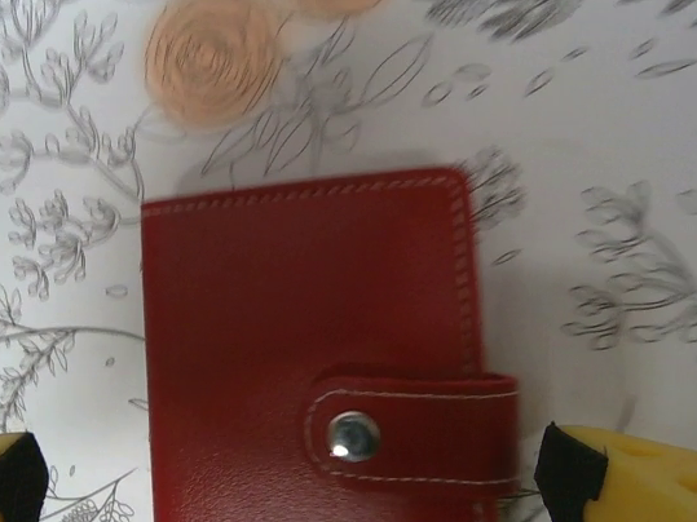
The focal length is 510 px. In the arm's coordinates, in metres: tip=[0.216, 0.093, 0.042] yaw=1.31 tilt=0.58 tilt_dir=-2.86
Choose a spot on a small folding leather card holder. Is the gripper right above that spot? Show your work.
Small folding leather card holder: at (309, 379)
Where the gripper would land: (312, 433)
Error right in the image ~ -0.001 m
Error up in the image ~ 0.010 m
Image right, in the arm's axes = (cos(yaw), sin(yaw)) = (cos(1.31), sin(1.31)) = (0.258, 0.966)
Image up, in the arm's axes = (-sin(yaw), cos(yaw)) = (-0.966, 0.258)
Move = error right * image right + error up * image up = -0.001 * (0.258, 0.966) + 0.010 * (-0.966, 0.258) = (-0.010, 0.002) m
Goal = tip + move = (0.216, 0.093) + (-0.010, 0.002) = (0.206, 0.095) m
Distance to move = sqrt((-0.010)**2 + 0.002**2) = 0.010 m
Lined up (within 0.02 m)? 0.010 < 0.02, so yes
